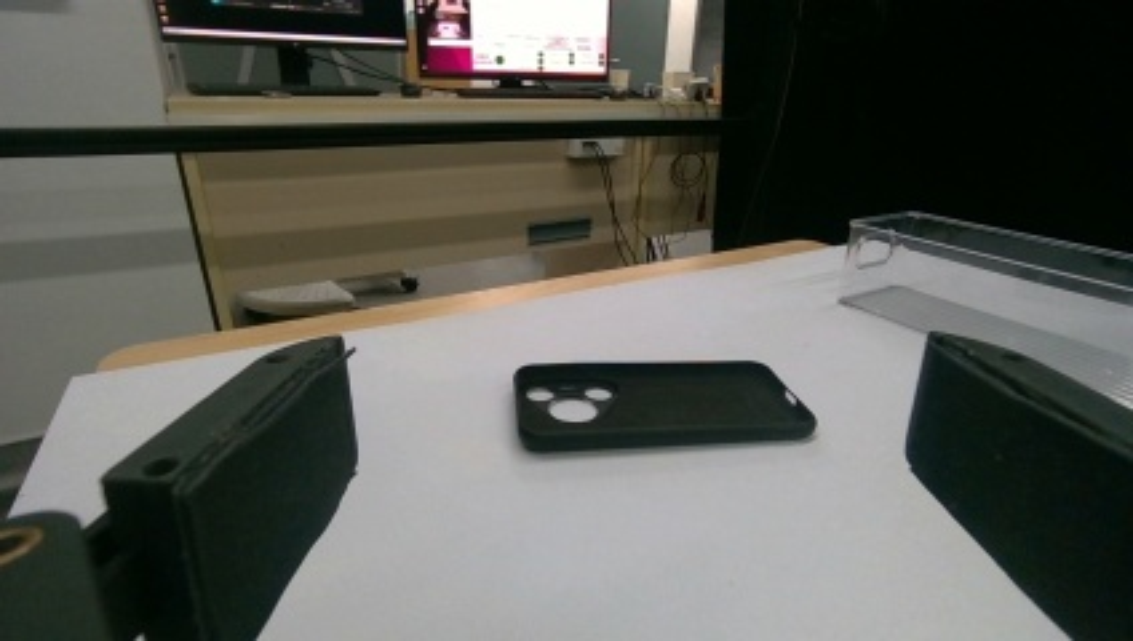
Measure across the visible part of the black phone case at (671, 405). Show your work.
Physical size ≈ 16.8 cm
Edges: (517, 408), (803, 403)
Apparent size = sqrt((803 - 517)^2 + (408 - 403)^2) = 286 px
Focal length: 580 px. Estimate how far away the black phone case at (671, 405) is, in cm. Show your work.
Depth = focal length * physical size / apparent size = 580 * 16.8 / 286 = 34.1 cm
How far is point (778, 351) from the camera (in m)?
0.426
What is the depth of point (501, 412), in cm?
34.0
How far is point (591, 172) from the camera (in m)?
1.692
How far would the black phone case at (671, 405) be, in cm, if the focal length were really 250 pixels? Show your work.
Depth = focal length * physical size / apparent size = 250 * 16.8 / 286 = 14.7 cm
